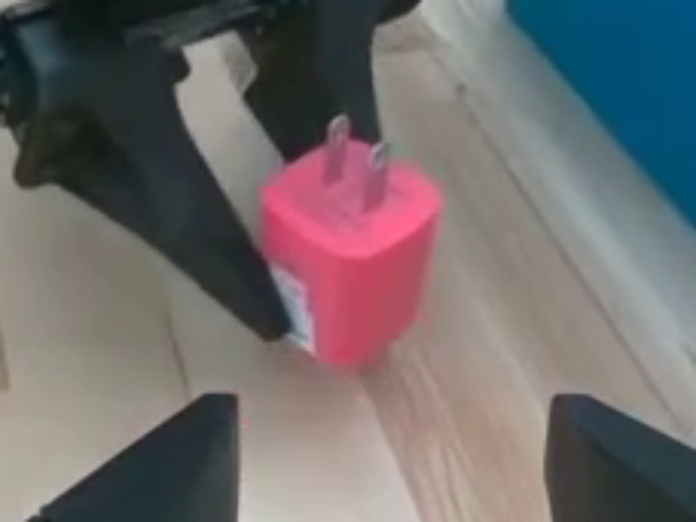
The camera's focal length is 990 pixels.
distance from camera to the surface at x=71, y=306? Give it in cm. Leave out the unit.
26.7
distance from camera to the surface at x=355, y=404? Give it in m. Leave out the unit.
0.257
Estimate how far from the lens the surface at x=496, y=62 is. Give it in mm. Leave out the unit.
369
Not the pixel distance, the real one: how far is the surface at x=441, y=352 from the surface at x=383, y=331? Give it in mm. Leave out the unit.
41
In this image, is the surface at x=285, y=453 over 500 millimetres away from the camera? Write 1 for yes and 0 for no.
0
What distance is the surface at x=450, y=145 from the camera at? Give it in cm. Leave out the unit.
33.4
